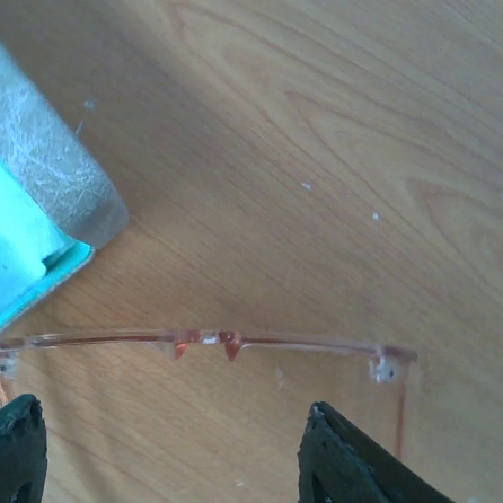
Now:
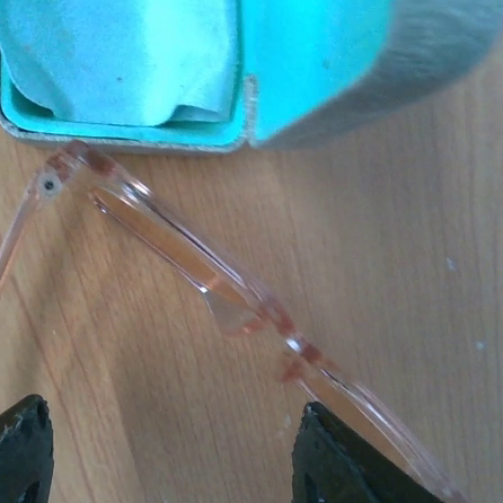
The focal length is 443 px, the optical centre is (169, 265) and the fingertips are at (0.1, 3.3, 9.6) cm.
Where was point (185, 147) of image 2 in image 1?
[64, 278]
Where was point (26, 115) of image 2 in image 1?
out of view
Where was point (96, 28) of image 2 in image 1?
out of view
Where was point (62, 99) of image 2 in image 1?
out of view
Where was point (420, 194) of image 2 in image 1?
[244, 163]
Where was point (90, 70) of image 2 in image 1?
out of view
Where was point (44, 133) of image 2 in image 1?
out of view
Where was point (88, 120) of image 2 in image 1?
[5, 305]
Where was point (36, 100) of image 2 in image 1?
out of view
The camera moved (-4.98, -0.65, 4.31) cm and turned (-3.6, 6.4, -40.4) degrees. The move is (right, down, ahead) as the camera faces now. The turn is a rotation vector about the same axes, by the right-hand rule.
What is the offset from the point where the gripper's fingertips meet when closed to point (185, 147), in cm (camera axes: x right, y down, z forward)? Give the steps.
Match in image 1: (64, 278)
Lens distortion: small
Without the rotation = (64, 278) rotated by (3.6, -6.4, 40.4) degrees = (41, 161)
Shift in x = 41 - 185 = -144 px
Pixels from centre = 41 - 169 = -128 px
Depth = (focal length * move right - pixels from centre * move ahead) / shift = (443 * (-4.98) - (-128) * 4.31) / (-144) = (-2206.14 - (-551.68)) / (-144) = -1654.46 / (-144) = 11.5 cm
Right of the camera = (x - centre x) * depth / focal length = (185 - 169) * 11.5 / 443 = 0.4 cm
Down from the camera = (y - centre y) * depth / focal length = (147 - 265) * 11.5 / 443 = -3.1 cm
From the fingertips = (right, down, depth) - fingertips = (0.4, -3.1, 11.5) - (0.1, 3.3, 9.6) = (0.3, -6.4, 1.9) cm
Is that point where the fingertips would close? no
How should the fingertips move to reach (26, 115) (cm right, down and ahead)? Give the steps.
Match in image 1: out of view, so can't triangulate
Depth by eye ~ 10.5 cm
Right of the camera = (x - centre x) * depth / focal length = (26 - 169) * 10.5 / 443 = -3.4 cm
Down from the camera = (y - centre y) * depth / focal length = (115 - 265) * 10.5 / 443 = -3.6 cm
From the fingertips = (right, down, depth) - fingertips = (-3.4, -3.6, 10.5) - (0.1, 3.3, 9.6) = (-3.5, -6.9, 0.9) cm
Is that point where the fingertips would close? no
